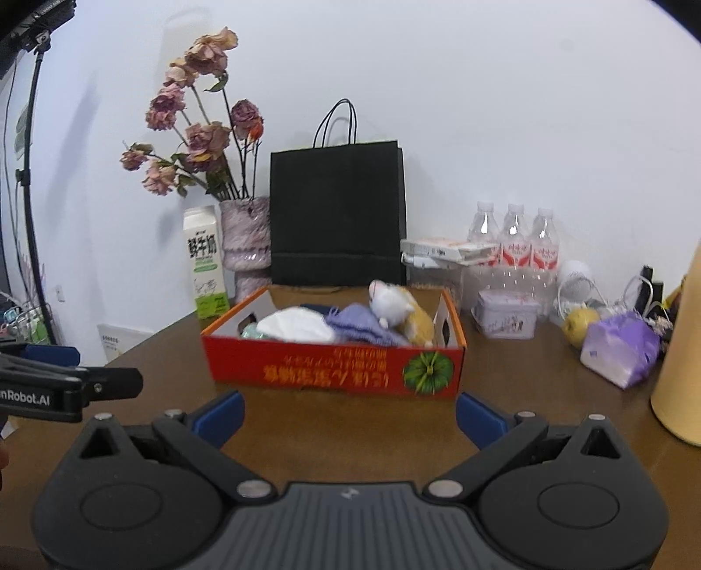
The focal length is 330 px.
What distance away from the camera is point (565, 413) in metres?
0.316

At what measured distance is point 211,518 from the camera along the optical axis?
0.044m

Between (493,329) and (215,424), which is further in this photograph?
(493,329)

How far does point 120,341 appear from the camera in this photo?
3.409 feet

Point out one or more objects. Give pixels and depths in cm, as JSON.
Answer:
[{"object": "tin", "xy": [506, 313], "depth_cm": 50.7}, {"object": "fruit", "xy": [578, 323], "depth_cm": 43.9}, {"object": "purple pack", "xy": [622, 345], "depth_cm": 34.1}, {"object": "white-and-yellow plush toy", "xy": [397, 308], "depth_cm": 41.5}]

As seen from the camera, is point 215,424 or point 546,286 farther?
point 546,286

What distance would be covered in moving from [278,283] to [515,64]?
0.678 metres

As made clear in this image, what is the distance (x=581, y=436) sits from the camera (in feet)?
0.219

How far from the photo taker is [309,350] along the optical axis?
37.1cm

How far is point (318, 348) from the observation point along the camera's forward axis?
1.205 feet

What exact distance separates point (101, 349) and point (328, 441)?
136.4cm

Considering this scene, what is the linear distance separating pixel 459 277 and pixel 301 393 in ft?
1.101

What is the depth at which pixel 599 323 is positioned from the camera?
380 mm

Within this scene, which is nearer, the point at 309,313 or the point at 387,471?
the point at 387,471

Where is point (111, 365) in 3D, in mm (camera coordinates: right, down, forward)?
(-421, 85, 453)

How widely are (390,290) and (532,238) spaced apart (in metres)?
0.342

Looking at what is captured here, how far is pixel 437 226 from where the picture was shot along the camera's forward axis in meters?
0.625

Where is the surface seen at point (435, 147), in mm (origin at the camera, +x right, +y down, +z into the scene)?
(165, -333, 567)
